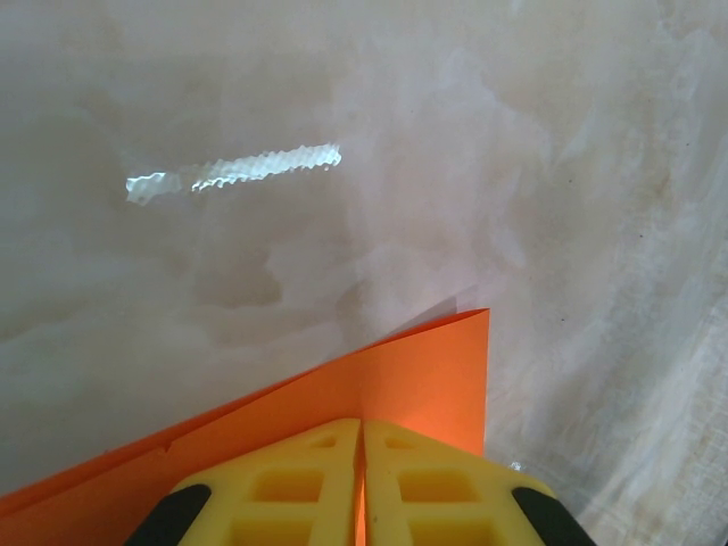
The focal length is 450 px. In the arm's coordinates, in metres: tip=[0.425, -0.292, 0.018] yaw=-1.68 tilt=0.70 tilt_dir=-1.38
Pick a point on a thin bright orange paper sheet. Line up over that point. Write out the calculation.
Thin bright orange paper sheet: pixel (418, 380)
Spot straight below the gripper: (358, 438)
Gap right in the image ≈ 0.015 m
Gap up in the image ≈ 0.010 m
Image right, in the arm's axes = (cos(yaw), sin(yaw)) = (cos(-1.68), sin(-1.68)) = (-0.109, -0.994)
Image up, in the arm's axes = (-sin(yaw), cos(yaw)) = (0.994, -0.109)
Move = gap right × image right + gap up × image up = 0.015 × (-0.109, -0.994) + 0.010 × (0.994, -0.109) = (0.008, -0.016) m
Goal = tip + move = (0.425, -0.292) + (0.008, -0.016) = (0.433, -0.308) m
Distance to move = √(0.008² + (-0.016)²) = 0.018 m
Already lined up (within 0.02 m)? 0.018 < 0.02, so yes
